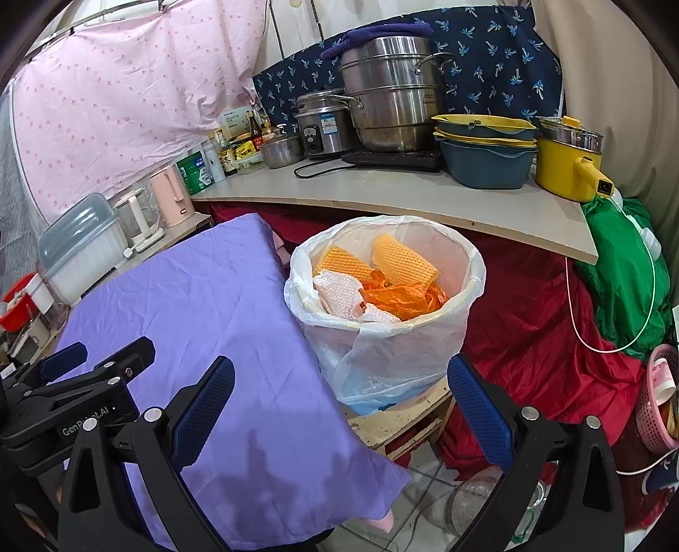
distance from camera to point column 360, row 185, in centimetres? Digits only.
56.6
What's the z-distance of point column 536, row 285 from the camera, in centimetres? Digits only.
43.4
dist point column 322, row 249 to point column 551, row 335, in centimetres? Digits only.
55.9
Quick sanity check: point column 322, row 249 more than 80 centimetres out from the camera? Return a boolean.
false
